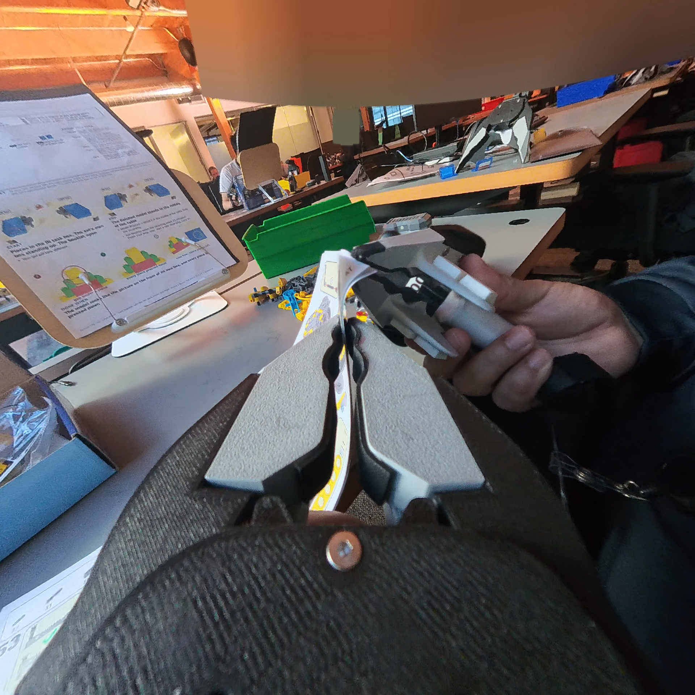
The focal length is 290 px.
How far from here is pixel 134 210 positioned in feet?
1.66

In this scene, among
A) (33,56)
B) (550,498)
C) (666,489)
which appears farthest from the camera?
(33,56)

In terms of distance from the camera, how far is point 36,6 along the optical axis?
11.230 feet

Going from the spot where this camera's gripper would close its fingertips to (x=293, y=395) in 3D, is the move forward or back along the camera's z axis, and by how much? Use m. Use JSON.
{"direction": "back", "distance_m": 0.065}

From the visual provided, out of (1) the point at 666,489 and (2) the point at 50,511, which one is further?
(2) the point at 50,511

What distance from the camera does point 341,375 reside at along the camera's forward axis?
0.475ft

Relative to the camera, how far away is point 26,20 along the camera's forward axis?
388.3 cm

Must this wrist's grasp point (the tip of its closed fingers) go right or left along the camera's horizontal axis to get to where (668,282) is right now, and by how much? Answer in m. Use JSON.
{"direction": "right", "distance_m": 0.217}

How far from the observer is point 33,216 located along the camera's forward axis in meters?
0.43

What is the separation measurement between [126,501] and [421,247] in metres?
0.31

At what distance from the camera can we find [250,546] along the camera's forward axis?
5.0 centimetres

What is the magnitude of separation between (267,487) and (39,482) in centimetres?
30.6

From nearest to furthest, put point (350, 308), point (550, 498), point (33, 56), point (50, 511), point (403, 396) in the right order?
point (550, 498), point (403, 396), point (50, 511), point (350, 308), point (33, 56)

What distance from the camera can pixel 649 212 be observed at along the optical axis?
31.19 inches

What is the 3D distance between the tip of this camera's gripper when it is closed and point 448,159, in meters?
1.03

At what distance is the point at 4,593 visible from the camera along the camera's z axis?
0.692 feet

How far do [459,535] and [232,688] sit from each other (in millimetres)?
39

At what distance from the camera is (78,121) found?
525mm

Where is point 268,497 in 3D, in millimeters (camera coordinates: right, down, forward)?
(-17, 32, 62)

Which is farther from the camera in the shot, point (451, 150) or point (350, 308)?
point (451, 150)

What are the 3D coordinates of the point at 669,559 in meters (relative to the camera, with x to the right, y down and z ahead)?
(0.172, 0.113, 0.156)

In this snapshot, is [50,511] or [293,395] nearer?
[293,395]

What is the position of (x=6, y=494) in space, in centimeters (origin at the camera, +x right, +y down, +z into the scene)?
(-26.5, 11.4, 22.7)

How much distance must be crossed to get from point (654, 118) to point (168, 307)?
12.516ft

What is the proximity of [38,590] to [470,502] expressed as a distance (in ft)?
1.04

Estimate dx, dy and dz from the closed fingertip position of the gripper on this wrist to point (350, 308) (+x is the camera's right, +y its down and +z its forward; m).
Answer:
(0.004, -0.041, 0.267)

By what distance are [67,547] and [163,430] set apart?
0.12 m
